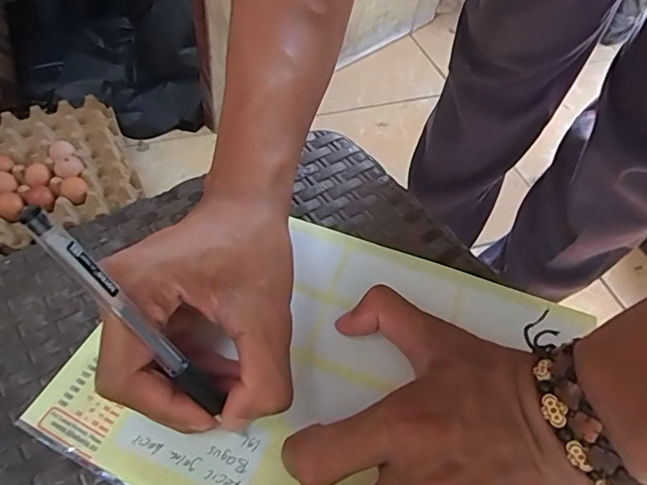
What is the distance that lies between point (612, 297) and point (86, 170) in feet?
3.129

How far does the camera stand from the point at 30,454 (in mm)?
220

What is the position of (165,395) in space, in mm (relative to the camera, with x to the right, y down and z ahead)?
(-63, 61, 200)

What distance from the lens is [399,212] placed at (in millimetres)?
329

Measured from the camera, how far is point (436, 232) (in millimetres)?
321

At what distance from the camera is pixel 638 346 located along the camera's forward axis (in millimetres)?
177

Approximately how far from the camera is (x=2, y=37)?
95.3cm

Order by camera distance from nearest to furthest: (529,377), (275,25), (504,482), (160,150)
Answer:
(504,482) < (529,377) < (275,25) < (160,150)

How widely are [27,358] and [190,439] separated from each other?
0.092m

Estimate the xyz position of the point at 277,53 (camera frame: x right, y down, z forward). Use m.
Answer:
(-0.025, -0.102, 0.278)

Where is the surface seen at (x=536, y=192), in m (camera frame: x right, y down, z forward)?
(0.253, -0.060, 0.637)

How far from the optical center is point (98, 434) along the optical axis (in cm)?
22.7

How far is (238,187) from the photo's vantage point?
0.826 ft

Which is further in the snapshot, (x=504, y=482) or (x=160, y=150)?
(x=160, y=150)

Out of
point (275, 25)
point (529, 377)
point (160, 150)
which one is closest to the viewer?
point (529, 377)

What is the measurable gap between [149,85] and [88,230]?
0.849 m

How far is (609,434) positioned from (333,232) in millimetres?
170

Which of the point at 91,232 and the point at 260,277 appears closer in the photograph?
the point at 260,277

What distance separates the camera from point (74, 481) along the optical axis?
0.216 metres

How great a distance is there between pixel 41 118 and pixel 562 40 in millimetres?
847

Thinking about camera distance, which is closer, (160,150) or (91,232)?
(91,232)

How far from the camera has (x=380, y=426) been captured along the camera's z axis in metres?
0.205

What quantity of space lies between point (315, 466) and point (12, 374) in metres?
0.154
